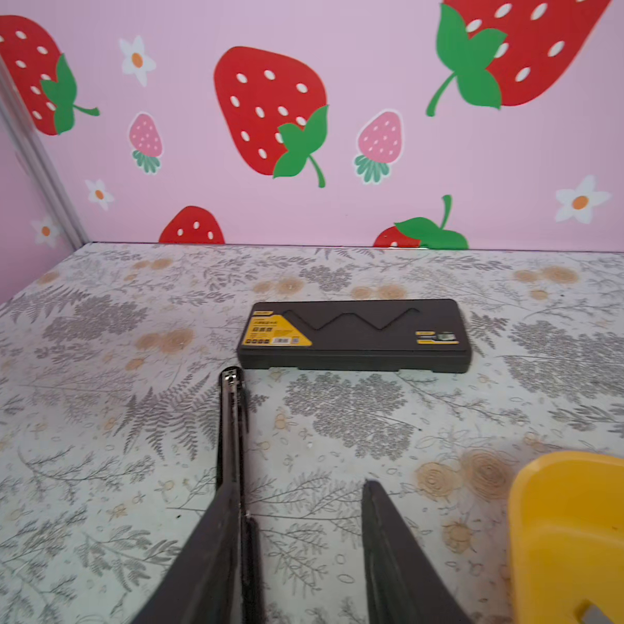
Gripper needs to go left or right to reach the yellow label at x=270, y=330?
left
How far forward until the jaws are level with the yellow label at x=270, y=330?
around 28.8 cm
